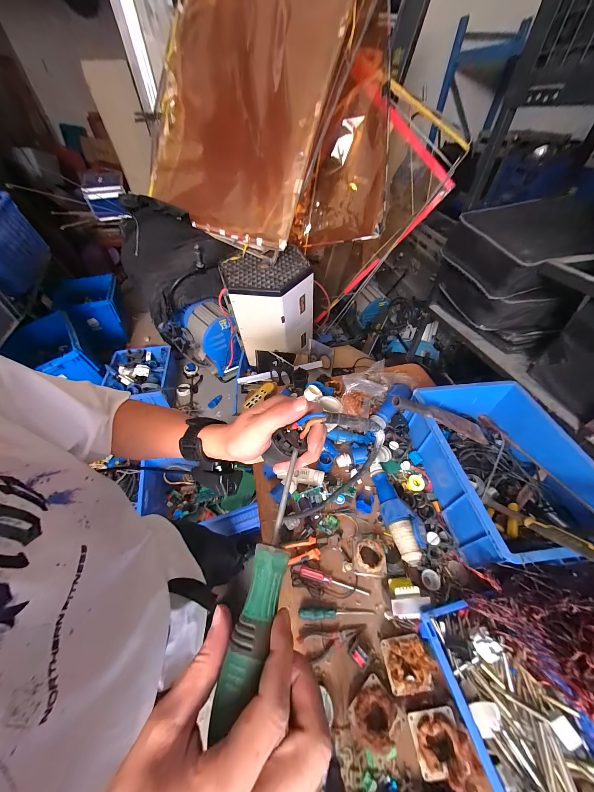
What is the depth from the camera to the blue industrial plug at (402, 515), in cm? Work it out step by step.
Edges: (372, 465), (421, 560)
True size across the line of sight ~ 29.6 cm
Size in the image = sqrt((421 - 372)**2 + (560 - 465)**2) = 107 px
Focal length ~ 250 px
Depth = focal length * true size / size in the image = 250 * 29.6 / 107 = 69.2 cm
